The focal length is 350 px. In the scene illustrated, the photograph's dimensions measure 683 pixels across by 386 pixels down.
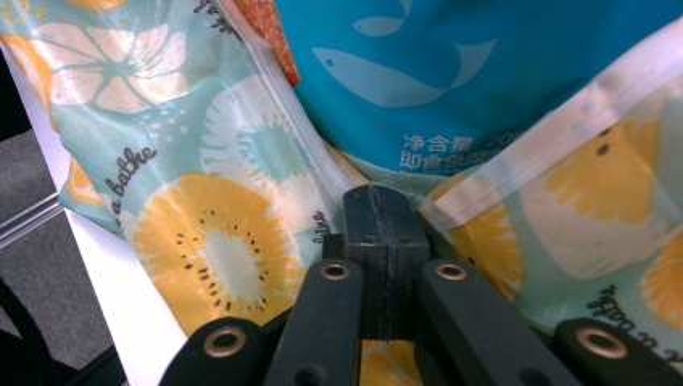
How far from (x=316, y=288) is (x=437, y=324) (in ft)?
0.075

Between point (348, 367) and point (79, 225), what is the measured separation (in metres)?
0.134

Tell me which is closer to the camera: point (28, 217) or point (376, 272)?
point (376, 272)

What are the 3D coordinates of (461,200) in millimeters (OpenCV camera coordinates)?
(29, 2, 85)

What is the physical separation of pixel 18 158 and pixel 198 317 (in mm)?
1458

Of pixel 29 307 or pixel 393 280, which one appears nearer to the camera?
pixel 393 280

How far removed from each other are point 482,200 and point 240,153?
0.072m

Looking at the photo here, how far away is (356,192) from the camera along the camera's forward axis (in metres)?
0.096

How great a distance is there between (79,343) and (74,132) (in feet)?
2.947

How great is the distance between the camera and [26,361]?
267 mm

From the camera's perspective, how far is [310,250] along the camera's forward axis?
9.3 centimetres

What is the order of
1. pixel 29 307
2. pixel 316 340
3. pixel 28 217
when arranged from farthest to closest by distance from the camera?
pixel 28 217 → pixel 29 307 → pixel 316 340

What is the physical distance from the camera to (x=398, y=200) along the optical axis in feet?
0.300

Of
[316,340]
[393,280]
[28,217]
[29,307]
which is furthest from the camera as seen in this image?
[28,217]

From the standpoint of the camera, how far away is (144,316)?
118mm

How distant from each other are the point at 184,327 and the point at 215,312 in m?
0.012

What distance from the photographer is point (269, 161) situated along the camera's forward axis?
0.327ft

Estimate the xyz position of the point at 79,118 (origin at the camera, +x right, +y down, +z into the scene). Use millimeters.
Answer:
(-90, -26, 119)

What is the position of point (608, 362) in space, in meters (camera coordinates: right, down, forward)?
(0.039, 0.025, 0.051)

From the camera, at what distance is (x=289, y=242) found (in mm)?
93

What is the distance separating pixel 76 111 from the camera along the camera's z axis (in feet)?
0.393

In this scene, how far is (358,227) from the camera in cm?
8.3

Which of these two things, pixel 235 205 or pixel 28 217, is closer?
pixel 235 205
